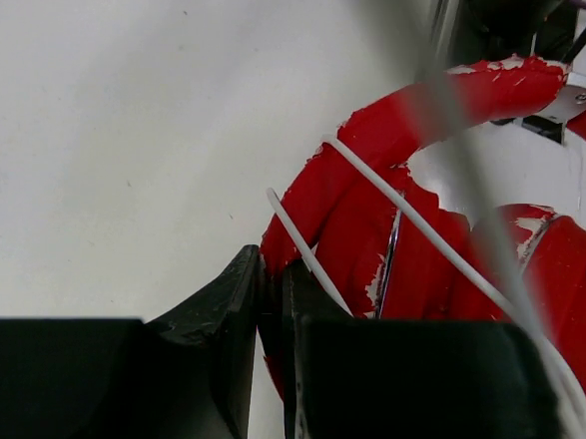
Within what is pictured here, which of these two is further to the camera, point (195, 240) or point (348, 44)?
point (348, 44)

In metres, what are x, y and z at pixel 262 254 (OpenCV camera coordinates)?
(-0.011, 0.012, 0.133)

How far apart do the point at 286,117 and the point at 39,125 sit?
7.39 inches

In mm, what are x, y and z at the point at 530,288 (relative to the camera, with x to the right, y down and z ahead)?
(74, 22, 122)

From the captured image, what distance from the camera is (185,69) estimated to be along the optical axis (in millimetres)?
315

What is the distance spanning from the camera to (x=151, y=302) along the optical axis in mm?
269

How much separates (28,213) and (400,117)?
26.5 centimetres

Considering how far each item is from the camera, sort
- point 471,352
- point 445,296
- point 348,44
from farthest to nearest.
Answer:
point 348,44 → point 445,296 → point 471,352

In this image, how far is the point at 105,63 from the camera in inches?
12.13

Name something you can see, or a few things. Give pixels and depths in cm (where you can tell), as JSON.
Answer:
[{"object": "headphones", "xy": [417, 222], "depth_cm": 11.9}, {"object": "thin white cable", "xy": [302, 242]}]

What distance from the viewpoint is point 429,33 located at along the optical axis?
35.1cm

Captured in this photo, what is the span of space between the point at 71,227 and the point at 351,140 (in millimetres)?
228

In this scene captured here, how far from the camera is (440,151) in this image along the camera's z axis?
1.061 ft

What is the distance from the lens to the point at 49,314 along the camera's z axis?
26.0 centimetres

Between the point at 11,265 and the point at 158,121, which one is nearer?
the point at 11,265

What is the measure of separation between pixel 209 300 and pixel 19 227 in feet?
0.82

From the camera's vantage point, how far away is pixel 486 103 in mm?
137

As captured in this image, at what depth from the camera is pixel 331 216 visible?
0.429 feet
